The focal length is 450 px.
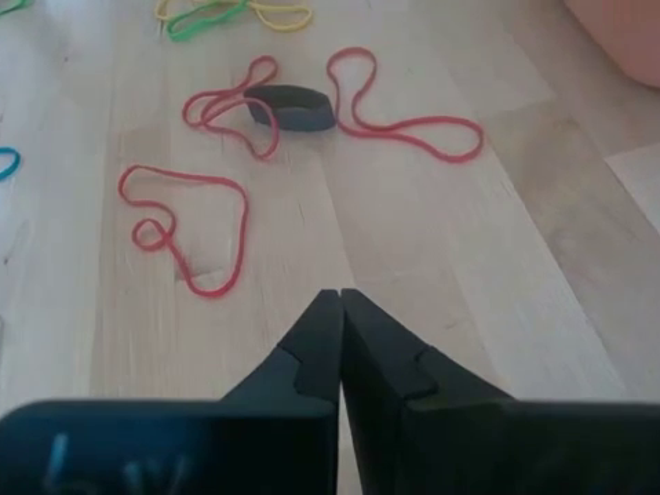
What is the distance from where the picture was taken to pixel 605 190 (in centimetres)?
23.4

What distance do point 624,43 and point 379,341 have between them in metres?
0.258

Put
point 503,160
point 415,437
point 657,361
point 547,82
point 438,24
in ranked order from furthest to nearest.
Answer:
point 438,24, point 547,82, point 503,160, point 657,361, point 415,437

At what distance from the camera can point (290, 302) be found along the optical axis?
223 mm

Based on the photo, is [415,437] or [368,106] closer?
[415,437]

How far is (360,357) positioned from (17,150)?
1.131 feet

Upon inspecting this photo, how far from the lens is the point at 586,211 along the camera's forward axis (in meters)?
0.228

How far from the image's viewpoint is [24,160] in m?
0.306

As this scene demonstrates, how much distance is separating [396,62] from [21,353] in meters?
0.288

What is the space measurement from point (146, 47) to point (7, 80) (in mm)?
129

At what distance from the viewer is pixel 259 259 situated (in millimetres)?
238

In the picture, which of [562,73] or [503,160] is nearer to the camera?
[503,160]

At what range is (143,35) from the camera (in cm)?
36.6

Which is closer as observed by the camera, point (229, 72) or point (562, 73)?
point (562, 73)

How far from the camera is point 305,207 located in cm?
25.2

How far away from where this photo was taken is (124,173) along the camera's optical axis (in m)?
0.285

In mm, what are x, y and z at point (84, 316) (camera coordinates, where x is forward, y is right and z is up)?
(233, -134, -38)

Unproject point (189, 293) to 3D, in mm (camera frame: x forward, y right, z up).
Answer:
(232, -75, -24)

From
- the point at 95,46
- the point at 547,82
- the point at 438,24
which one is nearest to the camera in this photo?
the point at 547,82

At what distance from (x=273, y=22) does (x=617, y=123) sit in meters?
0.246

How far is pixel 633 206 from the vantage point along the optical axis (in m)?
0.227

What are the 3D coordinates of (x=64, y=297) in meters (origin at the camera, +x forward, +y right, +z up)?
(0.242, -0.151, -0.028)

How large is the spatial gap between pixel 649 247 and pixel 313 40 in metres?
0.247
